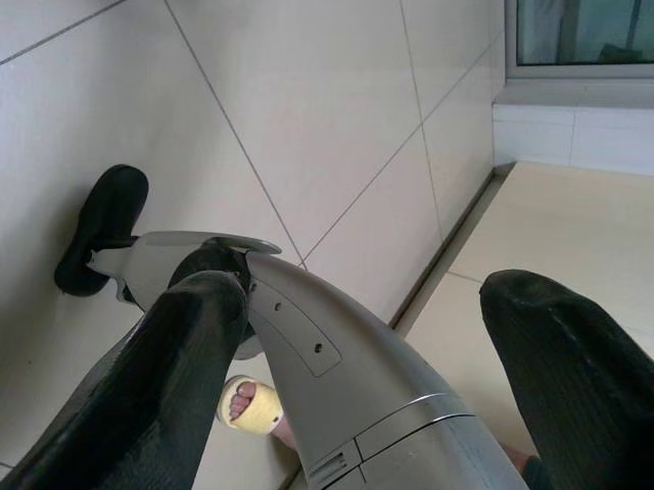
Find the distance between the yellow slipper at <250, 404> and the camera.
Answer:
The scene depth at the yellow slipper at <250, 404> is 74.8 centimetres.
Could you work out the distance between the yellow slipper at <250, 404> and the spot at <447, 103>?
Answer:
Between the yellow slipper at <250, 404> and the spot at <447, 103>, the distance is 91.5 centimetres.
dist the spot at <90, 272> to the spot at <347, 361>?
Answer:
Going straight from the spot at <90, 272> to the spot at <347, 361> covers 49.5 centimetres.
